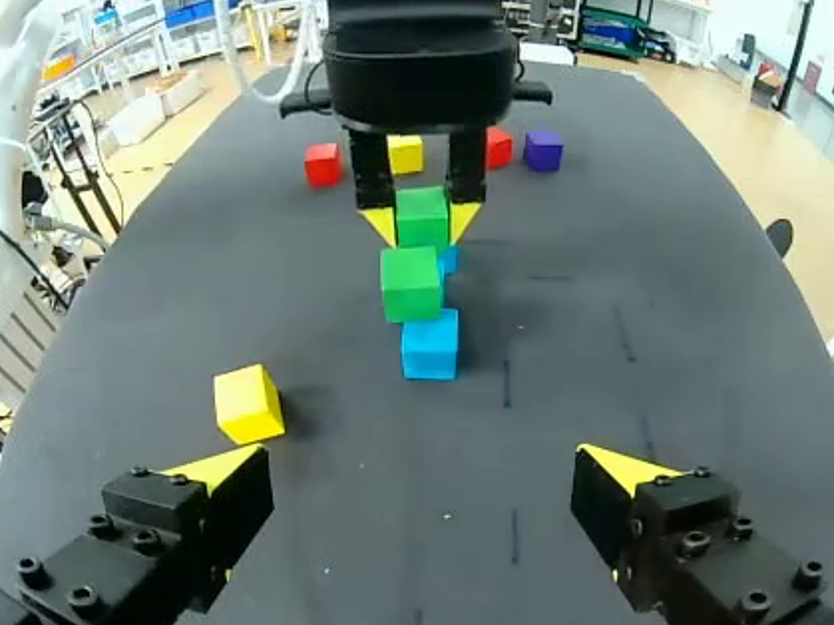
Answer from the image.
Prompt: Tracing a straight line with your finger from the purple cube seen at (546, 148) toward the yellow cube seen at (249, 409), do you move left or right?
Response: left

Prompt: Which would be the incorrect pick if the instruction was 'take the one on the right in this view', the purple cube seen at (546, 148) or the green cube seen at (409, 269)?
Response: the green cube

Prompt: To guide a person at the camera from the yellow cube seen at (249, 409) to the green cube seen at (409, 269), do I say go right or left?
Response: right

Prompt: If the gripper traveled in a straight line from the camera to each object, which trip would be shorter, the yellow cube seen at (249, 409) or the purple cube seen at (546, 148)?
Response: the yellow cube

